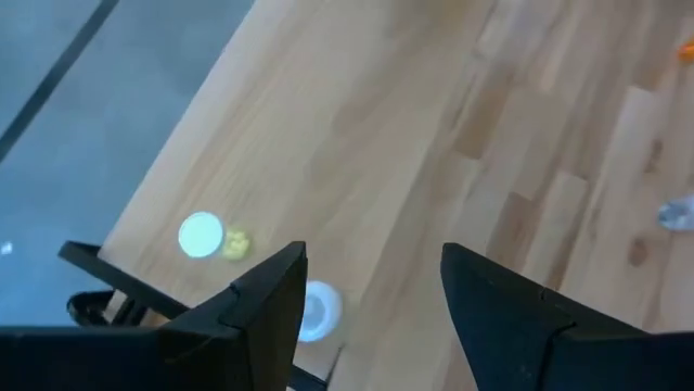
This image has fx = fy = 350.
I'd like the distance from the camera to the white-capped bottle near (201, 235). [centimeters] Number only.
20.3
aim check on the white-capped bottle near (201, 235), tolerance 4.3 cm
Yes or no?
no
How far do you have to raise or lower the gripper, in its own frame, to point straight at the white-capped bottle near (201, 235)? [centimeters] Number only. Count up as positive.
-3.4
